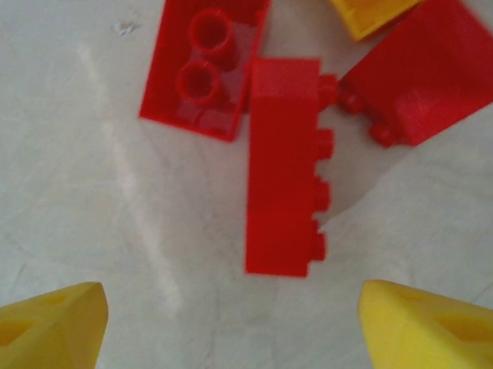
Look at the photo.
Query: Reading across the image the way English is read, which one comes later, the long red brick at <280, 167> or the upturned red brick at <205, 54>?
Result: the long red brick
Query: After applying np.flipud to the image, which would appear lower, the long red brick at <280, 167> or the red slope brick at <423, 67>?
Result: the red slope brick
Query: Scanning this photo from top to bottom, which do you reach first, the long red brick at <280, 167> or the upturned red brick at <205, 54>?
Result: the upturned red brick
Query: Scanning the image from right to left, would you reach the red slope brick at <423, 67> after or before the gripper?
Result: before
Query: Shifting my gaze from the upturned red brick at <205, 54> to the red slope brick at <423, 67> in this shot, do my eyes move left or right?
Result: right
